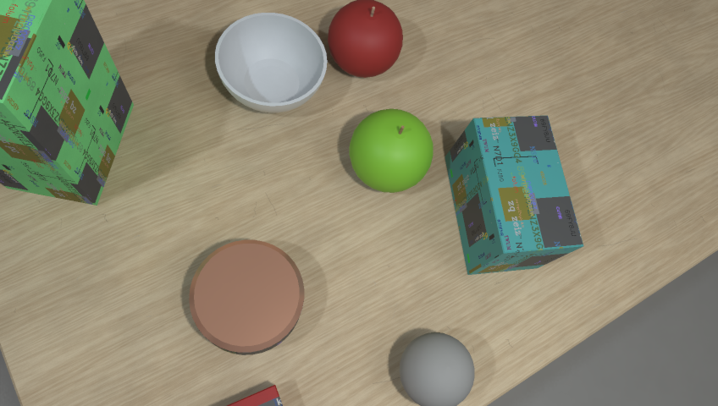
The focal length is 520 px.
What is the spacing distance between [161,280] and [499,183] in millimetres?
279

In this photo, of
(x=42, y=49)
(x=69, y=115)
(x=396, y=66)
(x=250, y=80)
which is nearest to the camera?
(x=42, y=49)

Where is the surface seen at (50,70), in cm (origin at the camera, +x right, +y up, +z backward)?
(-18.8, 8.1, -31.5)

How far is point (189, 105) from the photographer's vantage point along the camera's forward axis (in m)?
0.470

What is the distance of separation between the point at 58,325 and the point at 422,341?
0.274 m

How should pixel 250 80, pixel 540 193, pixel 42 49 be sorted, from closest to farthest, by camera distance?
pixel 42 49 → pixel 540 193 → pixel 250 80

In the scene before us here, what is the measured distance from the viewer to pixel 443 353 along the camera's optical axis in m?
0.374

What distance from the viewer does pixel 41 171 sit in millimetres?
367

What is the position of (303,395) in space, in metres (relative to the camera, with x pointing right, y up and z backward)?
(-0.043, -0.149, -0.401)

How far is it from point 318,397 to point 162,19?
375mm

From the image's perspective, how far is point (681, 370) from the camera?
1398mm

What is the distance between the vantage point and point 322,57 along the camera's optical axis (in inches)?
18.31

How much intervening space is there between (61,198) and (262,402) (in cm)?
23.2

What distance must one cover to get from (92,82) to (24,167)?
76 millimetres

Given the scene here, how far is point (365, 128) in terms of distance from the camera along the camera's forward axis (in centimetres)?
42.6

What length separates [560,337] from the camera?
1.475 ft

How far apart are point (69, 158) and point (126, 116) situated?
0.098 meters

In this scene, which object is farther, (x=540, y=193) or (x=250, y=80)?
(x=250, y=80)

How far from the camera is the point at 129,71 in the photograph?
472mm

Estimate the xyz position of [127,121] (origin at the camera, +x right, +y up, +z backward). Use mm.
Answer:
(-203, 71, -454)

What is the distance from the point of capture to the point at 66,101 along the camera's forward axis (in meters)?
0.342

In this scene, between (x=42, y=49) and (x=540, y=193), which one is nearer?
(x=42, y=49)
